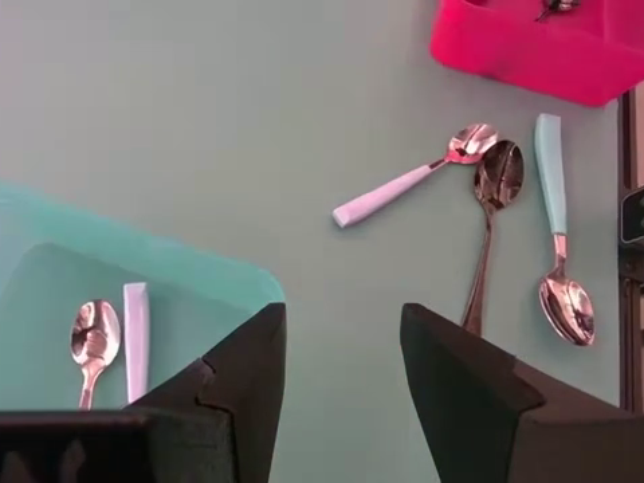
> What is the depth value of pixel (613, 336)? A rough figure will do.
Depth: 12 inches.
> How far do you reckon pixel (580, 319) is from pixel (556, 125)? A rough figure will do.
~7 inches
> Need to know if pixel (597, 129) is further from the camera than pixel (94, 183). (yes/no)
yes
